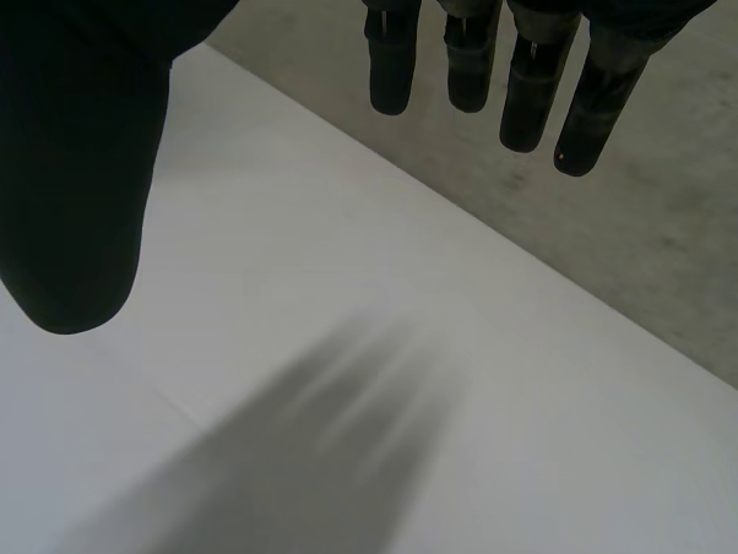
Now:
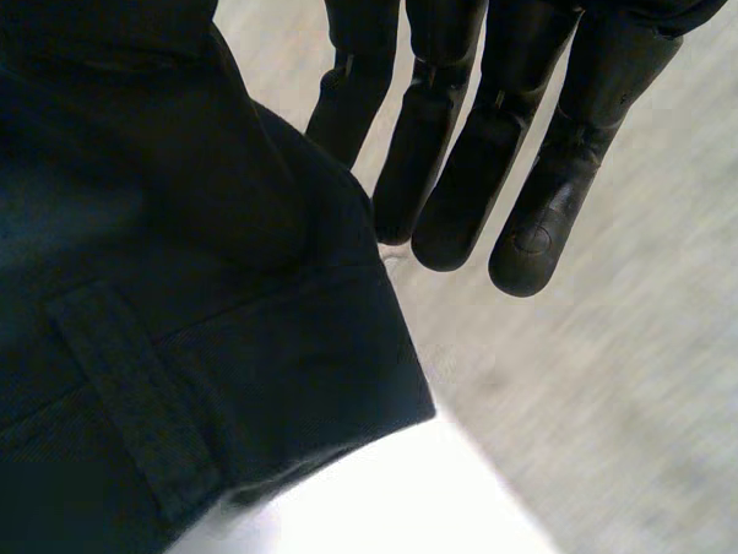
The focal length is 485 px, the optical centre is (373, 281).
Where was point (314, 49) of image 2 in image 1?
out of view
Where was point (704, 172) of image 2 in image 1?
out of view
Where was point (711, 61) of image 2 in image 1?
out of view
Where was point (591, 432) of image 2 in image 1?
[614, 176]
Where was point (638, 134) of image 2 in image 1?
out of view
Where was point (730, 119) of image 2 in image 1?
out of view
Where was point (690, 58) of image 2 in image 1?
out of view
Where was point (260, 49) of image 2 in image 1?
out of view
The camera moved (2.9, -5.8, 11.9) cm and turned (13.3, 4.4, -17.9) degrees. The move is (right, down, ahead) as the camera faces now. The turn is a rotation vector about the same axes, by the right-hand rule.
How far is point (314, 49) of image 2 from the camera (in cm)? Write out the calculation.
Match in image 1: out of view, so can't triangulate
Estimated depth ≈ 67.2 cm
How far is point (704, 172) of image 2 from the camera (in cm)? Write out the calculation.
Match in image 1: out of view, so can't triangulate
Estimated depth ≈ 47.7 cm
